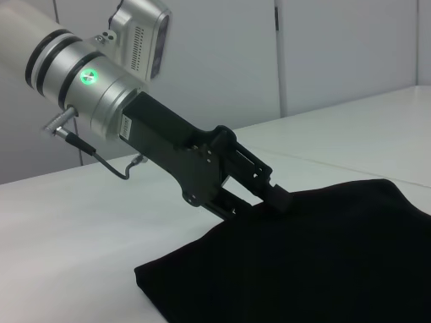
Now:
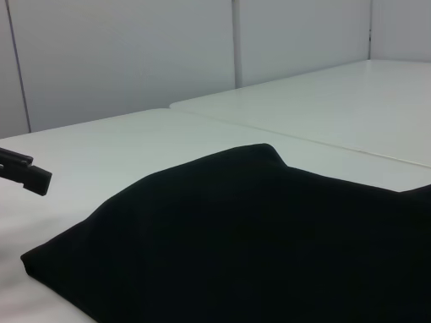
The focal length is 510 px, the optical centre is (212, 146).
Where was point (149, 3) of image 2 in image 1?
[195, 36]
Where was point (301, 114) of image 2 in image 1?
[349, 143]
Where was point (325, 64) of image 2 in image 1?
[371, 91]
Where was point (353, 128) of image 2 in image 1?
[405, 159]
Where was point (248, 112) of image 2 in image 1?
[294, 141]
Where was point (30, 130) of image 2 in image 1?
[81, 160]
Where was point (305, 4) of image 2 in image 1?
[350, 32]
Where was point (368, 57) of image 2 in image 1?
[416, 82]
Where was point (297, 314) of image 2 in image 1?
out of view
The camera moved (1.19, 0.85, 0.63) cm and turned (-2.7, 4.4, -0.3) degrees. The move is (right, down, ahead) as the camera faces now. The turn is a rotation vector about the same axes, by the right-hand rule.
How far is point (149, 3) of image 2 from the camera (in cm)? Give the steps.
Same point in image 1: (195, 36)
Lens distortion: small
Without the rotation = (195, 36) rotated by (2.7, -4.4, 0.3) degrees = (156, 10)
Disparity in x = 156 - 149 = 7 px, too small to triangulate
Depth by eye ≈ 91.6 cm
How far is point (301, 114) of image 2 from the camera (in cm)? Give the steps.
Same point in image 1: (349, 143)
Lens distortion: small
Without the rotation = (349, 143) rotated by (2.7, -4.4, 0.3) degrees = (308, 120)
Disparity in x = 308 - 301 = 7 px, too small to triangulate
Depth by eye ≈ 77.7 cm
